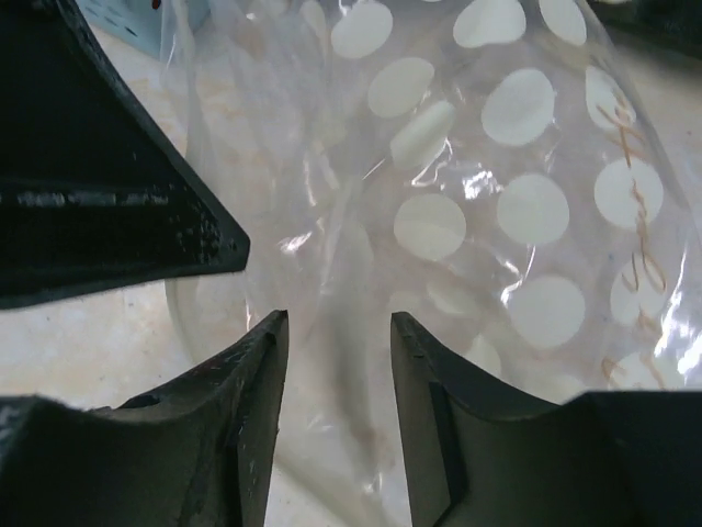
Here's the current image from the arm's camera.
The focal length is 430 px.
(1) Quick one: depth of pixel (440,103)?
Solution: approximately 0.247 meters
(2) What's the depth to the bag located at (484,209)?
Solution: approximately 0.235 meters
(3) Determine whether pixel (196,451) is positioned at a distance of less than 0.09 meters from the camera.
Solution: yes
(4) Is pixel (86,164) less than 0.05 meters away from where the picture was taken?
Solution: no
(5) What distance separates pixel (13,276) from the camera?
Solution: approximately 0.090 meters
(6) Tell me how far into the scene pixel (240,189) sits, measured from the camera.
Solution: approximately 0.253 meters
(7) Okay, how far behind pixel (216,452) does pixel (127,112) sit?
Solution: approximately 0.031 meters
